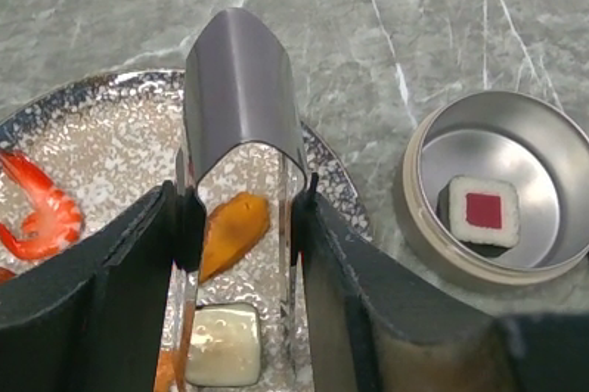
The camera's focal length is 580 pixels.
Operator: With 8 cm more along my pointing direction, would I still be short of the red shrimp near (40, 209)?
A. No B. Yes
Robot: B.
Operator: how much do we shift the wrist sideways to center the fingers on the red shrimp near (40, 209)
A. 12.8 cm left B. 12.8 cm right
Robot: A.
